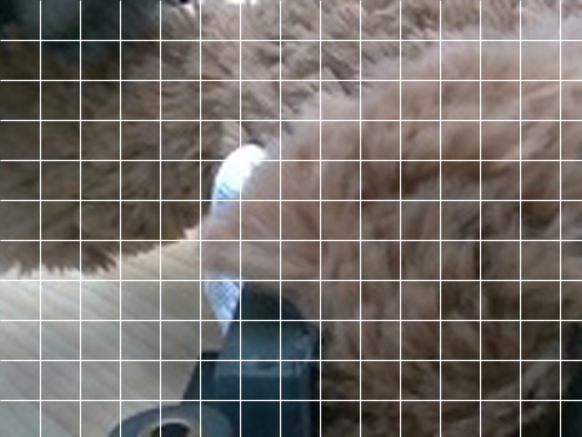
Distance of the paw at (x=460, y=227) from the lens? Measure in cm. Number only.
8.1
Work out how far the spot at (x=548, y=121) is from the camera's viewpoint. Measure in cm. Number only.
8.2
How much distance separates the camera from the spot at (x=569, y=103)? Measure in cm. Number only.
8.4
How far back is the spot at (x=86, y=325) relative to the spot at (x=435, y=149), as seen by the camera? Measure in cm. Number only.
20.5
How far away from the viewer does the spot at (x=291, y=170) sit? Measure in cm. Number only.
8.8
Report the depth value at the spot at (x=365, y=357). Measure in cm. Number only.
8.0
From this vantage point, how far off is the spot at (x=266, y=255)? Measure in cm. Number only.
8.6
